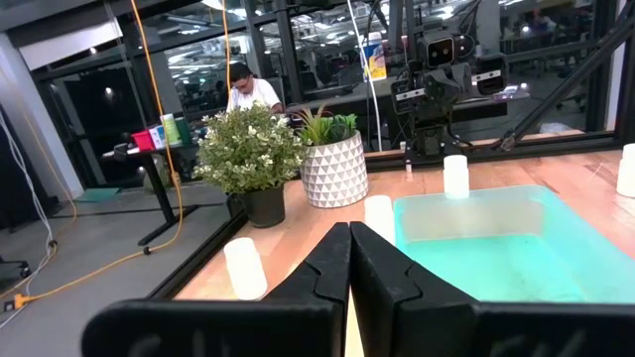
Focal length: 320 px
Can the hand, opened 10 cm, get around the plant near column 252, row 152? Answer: no
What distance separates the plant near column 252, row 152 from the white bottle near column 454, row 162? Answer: 33.8 cm
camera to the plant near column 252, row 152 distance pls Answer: 51.2 cm
